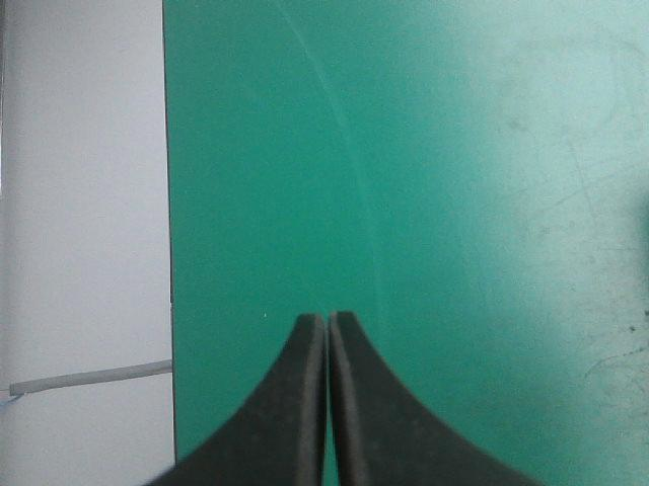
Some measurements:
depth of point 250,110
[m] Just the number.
0.479
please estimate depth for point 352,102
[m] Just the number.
0.437
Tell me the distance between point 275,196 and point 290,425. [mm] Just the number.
381
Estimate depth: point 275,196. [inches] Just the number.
17.7
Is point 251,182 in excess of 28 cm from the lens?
yes
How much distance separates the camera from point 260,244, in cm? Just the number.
44.4
